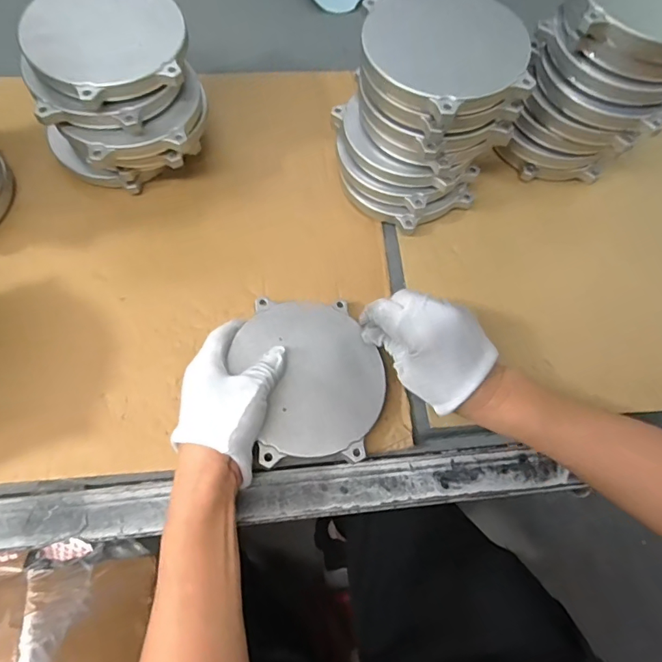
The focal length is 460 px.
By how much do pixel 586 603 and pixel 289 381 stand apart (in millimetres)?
1093

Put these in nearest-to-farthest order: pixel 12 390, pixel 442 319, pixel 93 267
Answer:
pixel 442 319
pixel 12 390
pixel 93 267

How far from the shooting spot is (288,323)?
1.281 ft

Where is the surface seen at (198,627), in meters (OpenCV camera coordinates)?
(-0.077, 0.172, 0.270)

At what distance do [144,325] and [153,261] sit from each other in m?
0.067

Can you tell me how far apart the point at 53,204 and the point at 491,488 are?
49.1 cm

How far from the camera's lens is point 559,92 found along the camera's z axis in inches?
16.41

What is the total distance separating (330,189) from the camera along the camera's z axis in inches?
18.80

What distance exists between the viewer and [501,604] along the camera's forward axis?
17.01 inches

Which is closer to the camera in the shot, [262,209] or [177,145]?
[177,145]

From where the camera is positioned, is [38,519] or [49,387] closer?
[38,519]

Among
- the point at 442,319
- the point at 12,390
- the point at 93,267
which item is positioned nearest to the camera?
the point at 442,319

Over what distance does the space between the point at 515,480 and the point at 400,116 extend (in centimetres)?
31.0

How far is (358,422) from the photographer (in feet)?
1.221

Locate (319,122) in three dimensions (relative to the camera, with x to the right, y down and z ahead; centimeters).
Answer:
(-1.3, -23.5, 51.0)

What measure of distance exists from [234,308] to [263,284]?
0.120 feet

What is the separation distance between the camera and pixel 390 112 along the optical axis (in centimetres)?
37.5

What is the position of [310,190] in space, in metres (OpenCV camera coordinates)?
(-0.021, -0.148, 0.478)

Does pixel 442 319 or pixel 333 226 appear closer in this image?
pixel 442 319

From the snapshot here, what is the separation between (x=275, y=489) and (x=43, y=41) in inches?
15.86

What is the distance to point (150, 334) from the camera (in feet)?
1.359

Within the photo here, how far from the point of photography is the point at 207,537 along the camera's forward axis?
0.288 m

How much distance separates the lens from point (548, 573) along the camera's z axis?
1.109 metres
